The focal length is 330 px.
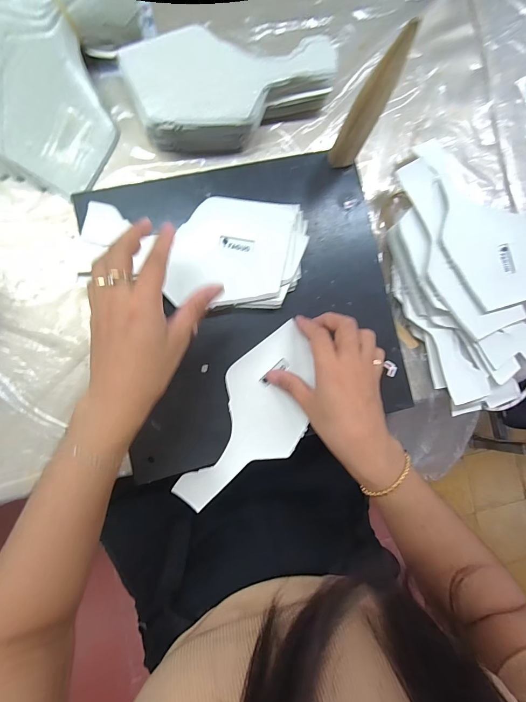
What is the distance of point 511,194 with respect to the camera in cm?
41.5

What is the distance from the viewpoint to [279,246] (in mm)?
335

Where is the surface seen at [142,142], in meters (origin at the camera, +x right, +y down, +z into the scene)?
(-0.134, -0.232, 0.368)

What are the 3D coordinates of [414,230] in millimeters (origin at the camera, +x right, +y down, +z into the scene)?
(164, -130, 357)

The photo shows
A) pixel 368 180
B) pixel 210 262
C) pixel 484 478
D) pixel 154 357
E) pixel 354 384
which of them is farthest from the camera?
pixel 484 478

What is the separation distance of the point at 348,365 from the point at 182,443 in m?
0.18

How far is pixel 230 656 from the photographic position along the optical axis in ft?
0.69

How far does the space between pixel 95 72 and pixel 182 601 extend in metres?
0.58

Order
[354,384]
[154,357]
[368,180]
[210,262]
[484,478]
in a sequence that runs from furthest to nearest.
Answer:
1. [484,478]
2. [368,180]
3. [210,262]
4. [354,384]
5. [154,357]

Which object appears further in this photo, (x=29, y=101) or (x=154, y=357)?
(x=29, y=101)

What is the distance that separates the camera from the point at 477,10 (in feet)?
1.35

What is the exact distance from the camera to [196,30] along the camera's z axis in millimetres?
327

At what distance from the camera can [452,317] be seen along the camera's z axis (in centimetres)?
37.2

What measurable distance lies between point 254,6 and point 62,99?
0.801 ft

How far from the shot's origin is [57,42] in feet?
1.04

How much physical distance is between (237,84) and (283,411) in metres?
0.33

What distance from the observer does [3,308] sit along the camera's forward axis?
338mm

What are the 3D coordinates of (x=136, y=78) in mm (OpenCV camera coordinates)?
(-123, -264, 321)

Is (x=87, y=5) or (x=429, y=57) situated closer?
(x=87, y=5)

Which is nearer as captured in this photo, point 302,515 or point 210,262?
point 210,262

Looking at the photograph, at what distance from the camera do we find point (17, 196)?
1.137 ft

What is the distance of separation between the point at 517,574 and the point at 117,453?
5.230 ft

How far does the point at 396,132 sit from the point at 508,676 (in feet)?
1.70
